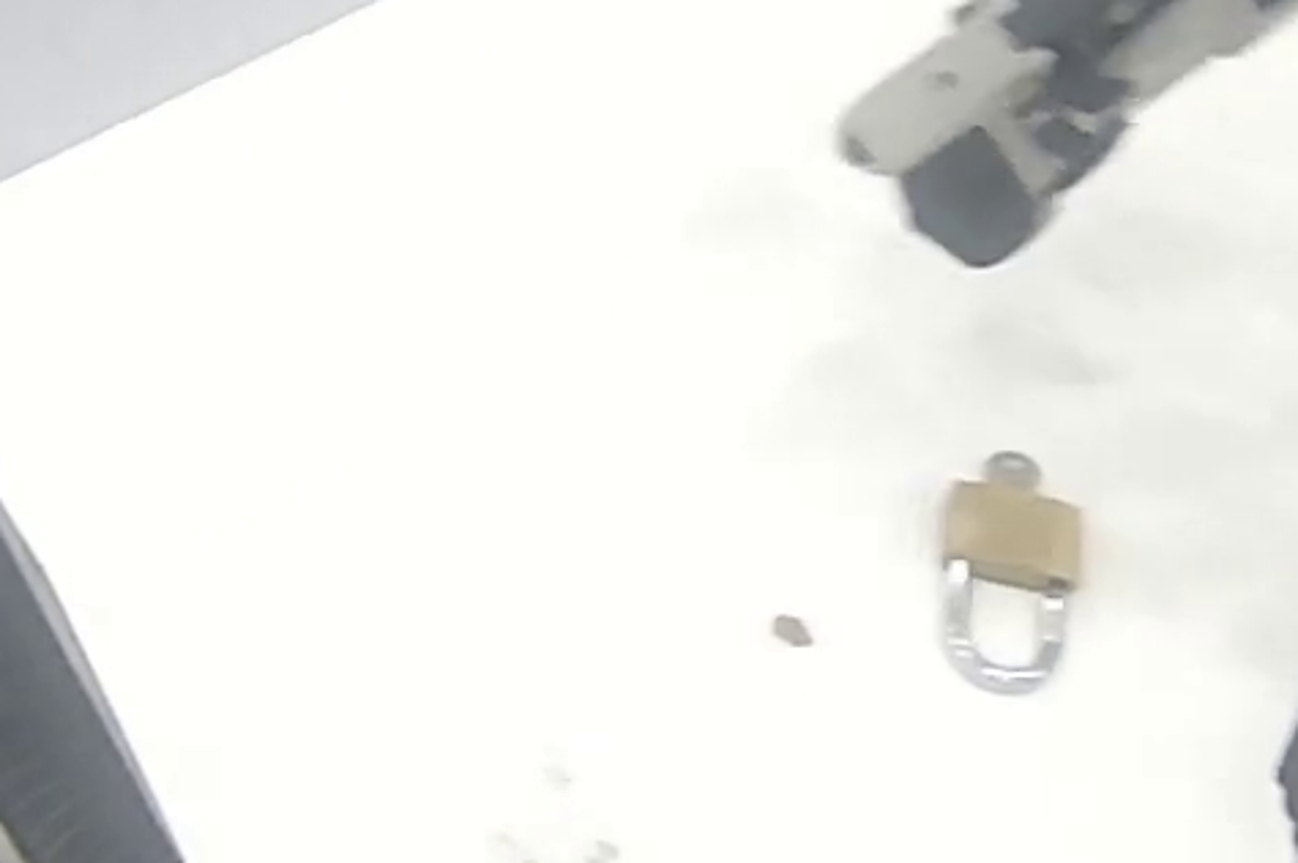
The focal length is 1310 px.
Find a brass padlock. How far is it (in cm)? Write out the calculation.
Pixel: (1009, 536)
Edge pixels: (944, 572), (1078, 572)
Span in the image = 1078 - 944 = 134 px
Real span ≈ 4.3 cm
Depth = focal length * real span / span in the image = 1310 * 4.3 / 134 = 42.0 cm
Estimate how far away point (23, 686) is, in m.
0.099
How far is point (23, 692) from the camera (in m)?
0.098
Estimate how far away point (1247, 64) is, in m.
0.659
